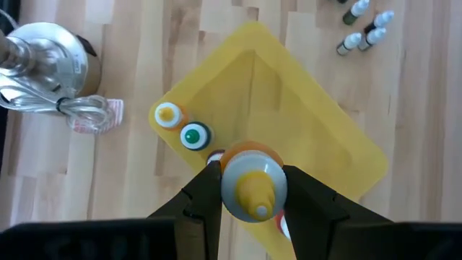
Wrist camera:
The yellow tray at (250, 93) or the cap at (255, 196): which one is farther away from the camera? yellow tray
